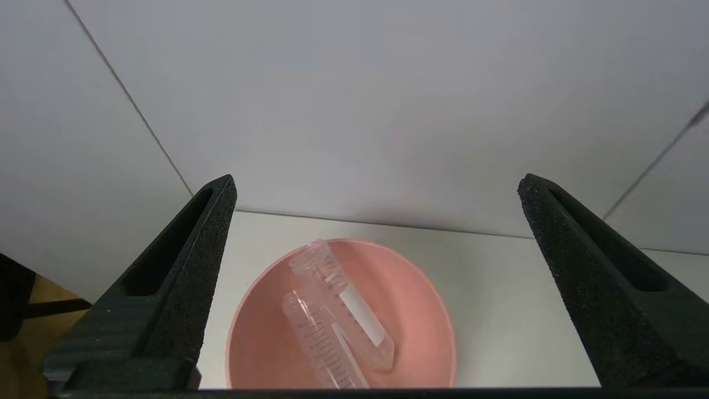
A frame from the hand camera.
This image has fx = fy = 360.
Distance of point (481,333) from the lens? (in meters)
About 0.304 m.
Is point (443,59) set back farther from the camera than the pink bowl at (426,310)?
no
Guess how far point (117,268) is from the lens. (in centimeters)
Its depth is about 60.4 cm.
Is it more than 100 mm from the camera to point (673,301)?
no
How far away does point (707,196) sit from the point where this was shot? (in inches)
I'd say 10.8 in.
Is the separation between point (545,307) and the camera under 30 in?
yes
